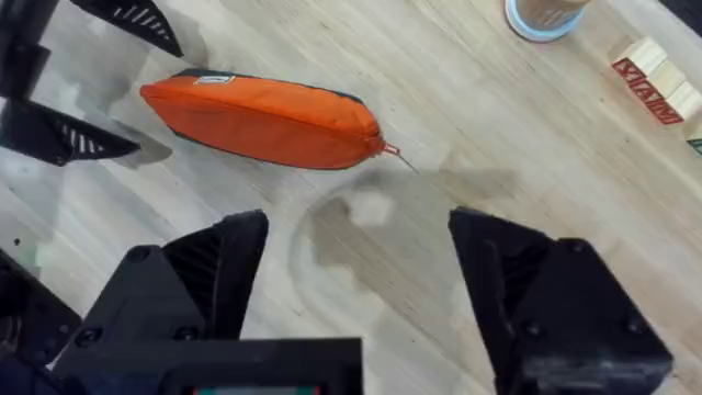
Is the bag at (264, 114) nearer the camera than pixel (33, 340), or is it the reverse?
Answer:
bag at (264, 114)
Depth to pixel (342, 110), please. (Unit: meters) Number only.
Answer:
0.383
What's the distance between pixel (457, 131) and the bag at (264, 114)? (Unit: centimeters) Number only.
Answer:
21.4
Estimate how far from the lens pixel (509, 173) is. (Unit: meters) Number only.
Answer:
0.447
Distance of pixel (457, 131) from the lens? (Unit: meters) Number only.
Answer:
0.448
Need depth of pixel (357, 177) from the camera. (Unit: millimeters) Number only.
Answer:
451
